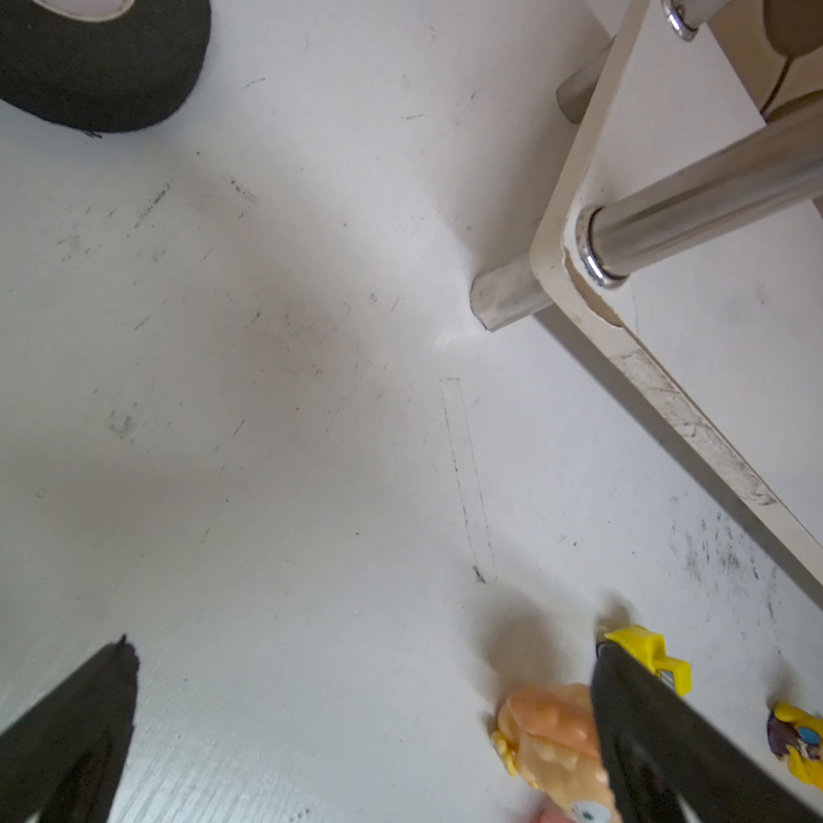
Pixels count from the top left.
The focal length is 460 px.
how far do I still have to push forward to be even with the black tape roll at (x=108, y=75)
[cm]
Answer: 11 cm
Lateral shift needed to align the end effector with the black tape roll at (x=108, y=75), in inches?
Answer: left 3 in
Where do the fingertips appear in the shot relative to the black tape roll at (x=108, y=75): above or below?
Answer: below
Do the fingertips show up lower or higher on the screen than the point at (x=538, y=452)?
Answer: lower
